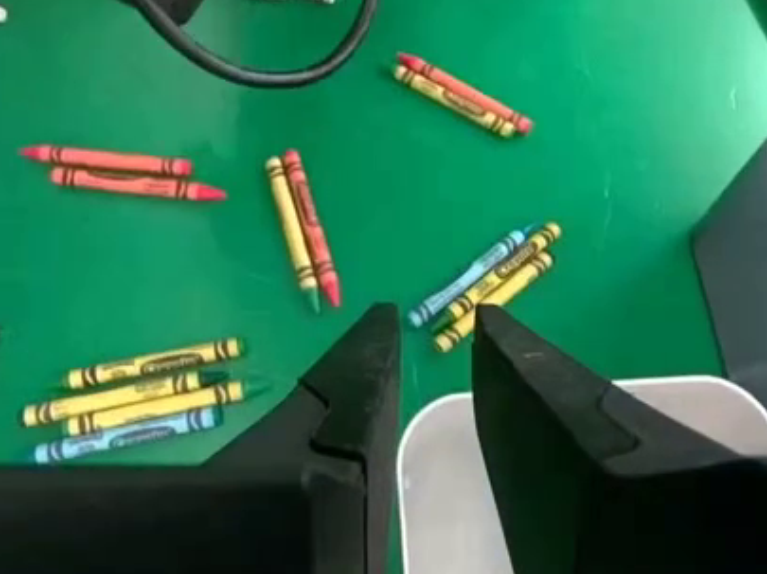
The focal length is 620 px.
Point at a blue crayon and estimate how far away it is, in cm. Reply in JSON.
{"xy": [158, 429], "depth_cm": 27.4}
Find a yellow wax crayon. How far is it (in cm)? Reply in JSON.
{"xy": [540, 239], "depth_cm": 32.5}
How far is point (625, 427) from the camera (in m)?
0.065
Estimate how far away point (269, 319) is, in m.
0.305
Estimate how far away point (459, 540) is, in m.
0.266
